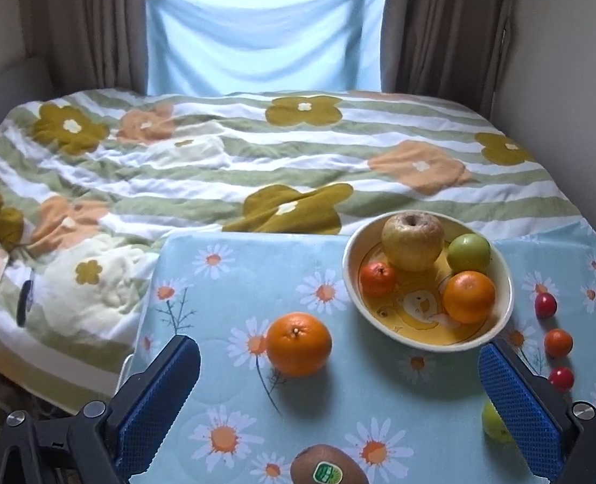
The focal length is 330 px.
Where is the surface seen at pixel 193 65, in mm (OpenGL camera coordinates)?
(-522, 827, -1367)

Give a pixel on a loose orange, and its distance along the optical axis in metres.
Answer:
(298, 343), 0.273 metres

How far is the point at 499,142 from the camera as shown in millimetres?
979

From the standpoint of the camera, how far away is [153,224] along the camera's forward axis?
29.41 inches

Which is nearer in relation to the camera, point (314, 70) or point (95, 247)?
point (95, 247)

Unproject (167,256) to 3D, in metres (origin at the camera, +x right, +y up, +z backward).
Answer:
(-0.169, -0.018, -0.405)

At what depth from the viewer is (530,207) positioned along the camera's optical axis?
2.322ft

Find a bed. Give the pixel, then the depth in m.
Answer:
(234,168), 0.884 m

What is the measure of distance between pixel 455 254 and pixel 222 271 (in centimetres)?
27.4

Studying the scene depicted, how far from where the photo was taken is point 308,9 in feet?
4.027

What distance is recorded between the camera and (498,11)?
3.246 ft

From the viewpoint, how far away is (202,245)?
1.384ft

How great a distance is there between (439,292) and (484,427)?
16.5 cm

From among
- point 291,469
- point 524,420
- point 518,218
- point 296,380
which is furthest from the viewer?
point 518,218

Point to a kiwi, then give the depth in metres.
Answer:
[329, 477], 0.200 metres

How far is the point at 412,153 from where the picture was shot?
2.961 ft

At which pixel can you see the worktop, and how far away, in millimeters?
[397, 453], 238 millimeters

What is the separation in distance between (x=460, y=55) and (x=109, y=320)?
162.0 centimetres

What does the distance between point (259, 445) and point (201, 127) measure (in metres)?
0.983

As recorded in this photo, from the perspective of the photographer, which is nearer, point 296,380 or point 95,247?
point 296,380

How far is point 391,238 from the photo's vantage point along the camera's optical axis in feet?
1.138
